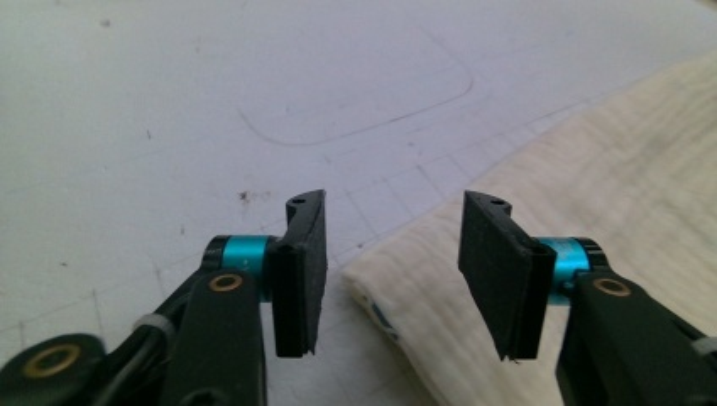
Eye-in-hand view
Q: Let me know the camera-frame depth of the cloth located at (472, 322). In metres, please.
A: 0.135
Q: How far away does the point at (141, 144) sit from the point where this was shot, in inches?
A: 6.5
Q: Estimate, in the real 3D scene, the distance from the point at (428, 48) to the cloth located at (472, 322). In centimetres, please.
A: 18.5
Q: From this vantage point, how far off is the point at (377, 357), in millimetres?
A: 123
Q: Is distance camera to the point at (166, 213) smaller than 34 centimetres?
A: yes
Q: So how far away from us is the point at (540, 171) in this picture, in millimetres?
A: 189
